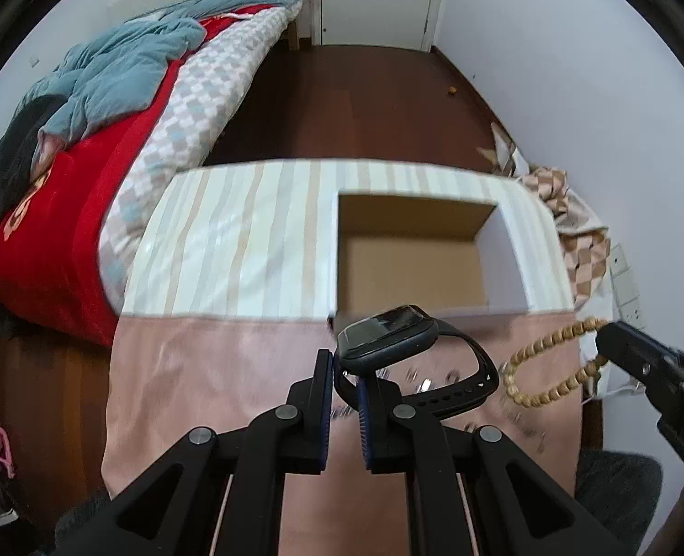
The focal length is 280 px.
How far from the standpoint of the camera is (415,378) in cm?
24.7

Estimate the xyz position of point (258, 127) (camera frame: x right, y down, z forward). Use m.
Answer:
(-0.363, -0.659, 1.061)

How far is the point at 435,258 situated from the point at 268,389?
22.2cm

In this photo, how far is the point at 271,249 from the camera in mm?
300

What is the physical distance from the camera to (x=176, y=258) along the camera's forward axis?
0.959 ft

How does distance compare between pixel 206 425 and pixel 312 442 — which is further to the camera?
pixel 206 425

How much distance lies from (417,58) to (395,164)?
1.927 m

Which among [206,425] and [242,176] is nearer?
[206,425]

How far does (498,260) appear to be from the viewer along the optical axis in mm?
261

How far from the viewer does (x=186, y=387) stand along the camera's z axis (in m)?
0.233

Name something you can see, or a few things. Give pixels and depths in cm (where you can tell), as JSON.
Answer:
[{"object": "wooden bead bracelet", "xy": [545, 367]}, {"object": "bench", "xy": [194, 385], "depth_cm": 23.4}, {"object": "black smartwatch", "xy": [387, 335], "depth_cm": 10.4}]

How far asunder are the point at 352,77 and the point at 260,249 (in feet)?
4.936

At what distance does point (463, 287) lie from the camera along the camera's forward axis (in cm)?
28.6

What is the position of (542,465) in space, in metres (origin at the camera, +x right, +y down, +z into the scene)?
(0.226, 0.208, 0.199)

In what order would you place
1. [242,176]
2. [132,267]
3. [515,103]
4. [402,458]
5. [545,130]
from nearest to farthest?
1. [402,458]
2. [132,267]
3. [242,176]
4. [545,130]
5. [515,103]

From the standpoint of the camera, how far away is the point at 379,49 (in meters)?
1.572

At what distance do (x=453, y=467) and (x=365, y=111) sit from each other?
1.356 metres

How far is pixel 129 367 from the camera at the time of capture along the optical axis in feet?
0.765
